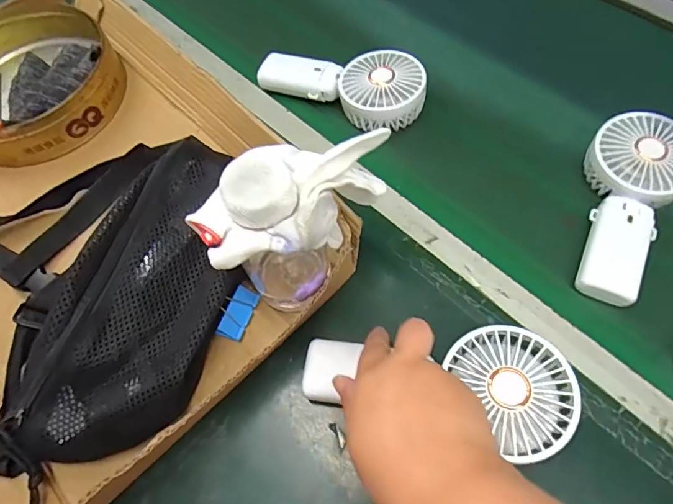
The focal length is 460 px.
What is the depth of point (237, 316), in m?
0.364
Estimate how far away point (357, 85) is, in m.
0.469
